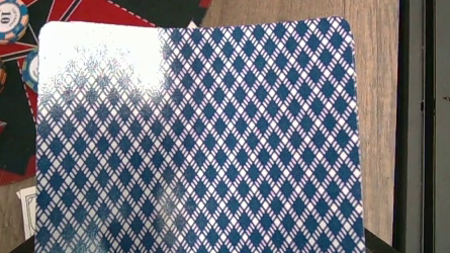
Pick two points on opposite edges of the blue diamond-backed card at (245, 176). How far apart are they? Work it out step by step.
True span ≈ 5.8 cm
Edges: (37, 176), (360, 176)
Apparent span = 360 − 37 = 323 px
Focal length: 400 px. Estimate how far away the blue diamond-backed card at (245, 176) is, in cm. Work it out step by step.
Depth = focal length × true span / apparent span = 400 × 5.8 / 323 = 7.2 cm
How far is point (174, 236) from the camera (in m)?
0.069
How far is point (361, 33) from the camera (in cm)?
30.6
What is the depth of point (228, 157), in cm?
7.1
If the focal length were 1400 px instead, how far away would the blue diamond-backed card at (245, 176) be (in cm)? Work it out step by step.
Depth = focal length × true span / apparent span = 1400 × 5.8 / 323 = 25.1 cm
